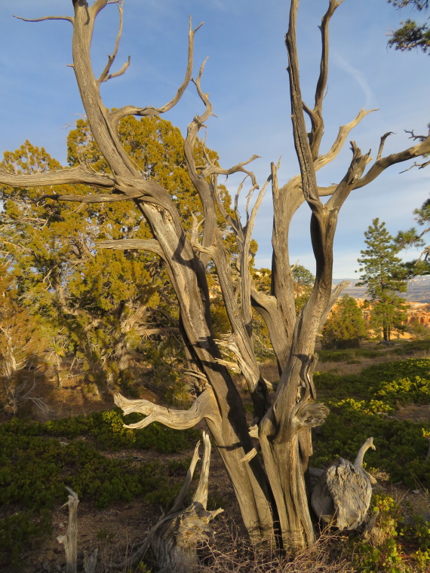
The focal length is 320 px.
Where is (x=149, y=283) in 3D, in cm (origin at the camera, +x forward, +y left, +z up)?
(1135, 230, 9)

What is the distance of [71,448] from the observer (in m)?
7.20

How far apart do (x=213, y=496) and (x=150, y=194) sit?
5313mm

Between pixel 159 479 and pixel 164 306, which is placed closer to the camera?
pixel 159 479

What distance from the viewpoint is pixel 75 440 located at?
820 centimetres

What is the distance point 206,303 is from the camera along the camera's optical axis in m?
3.89

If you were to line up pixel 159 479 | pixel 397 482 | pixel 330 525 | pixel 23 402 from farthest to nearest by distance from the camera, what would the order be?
1. pixel 23 402
2. pixel 159 479
3. pixel 397 482
4. pixel 330 525

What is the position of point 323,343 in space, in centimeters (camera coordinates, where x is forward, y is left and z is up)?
(2912, -977, -514)

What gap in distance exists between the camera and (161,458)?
7754mm

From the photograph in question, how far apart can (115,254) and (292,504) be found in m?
9.06

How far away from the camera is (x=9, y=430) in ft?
27.2

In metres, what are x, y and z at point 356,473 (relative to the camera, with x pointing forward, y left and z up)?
(3.63, -1.59, -2.10)

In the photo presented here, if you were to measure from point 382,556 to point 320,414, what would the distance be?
1881mm

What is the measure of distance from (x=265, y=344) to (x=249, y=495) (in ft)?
28.6

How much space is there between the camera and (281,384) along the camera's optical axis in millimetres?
3119

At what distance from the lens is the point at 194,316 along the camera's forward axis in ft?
11.9

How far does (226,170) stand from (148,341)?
924cm

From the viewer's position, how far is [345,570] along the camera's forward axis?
3035 mm

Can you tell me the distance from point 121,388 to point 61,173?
35.7 ft

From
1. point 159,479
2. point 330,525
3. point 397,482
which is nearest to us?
point 330,525

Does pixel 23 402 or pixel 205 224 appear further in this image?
pixel 23 402

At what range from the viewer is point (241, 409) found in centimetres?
379

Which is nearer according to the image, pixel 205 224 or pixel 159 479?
pixel 205 224
